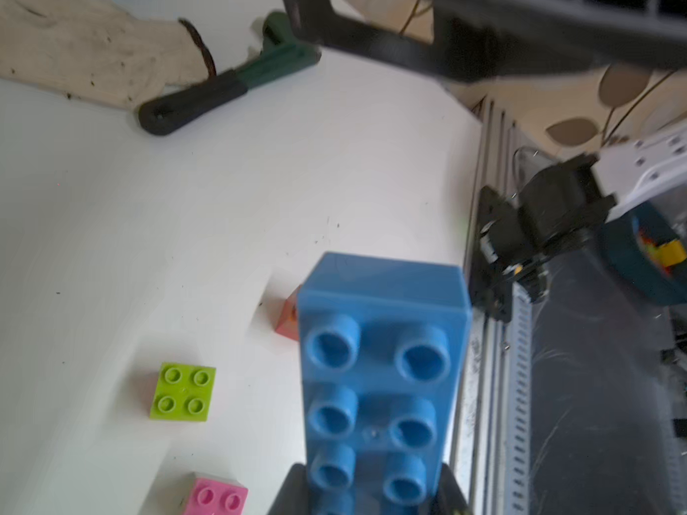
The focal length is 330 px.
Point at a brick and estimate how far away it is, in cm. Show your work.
Location: (382, 387)
Edges: (302, 392), (452, 409)
Apparent size = √((452 - 302)² + (409 - 392)²) = 151 px
Physical size ≈ 3.2 cm
Distance = focal length · physical size / apparent size = 330 · 3.2 / 151 = 7.0 cm
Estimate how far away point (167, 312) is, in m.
0.250
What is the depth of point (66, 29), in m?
0.259
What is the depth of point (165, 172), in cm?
27.9
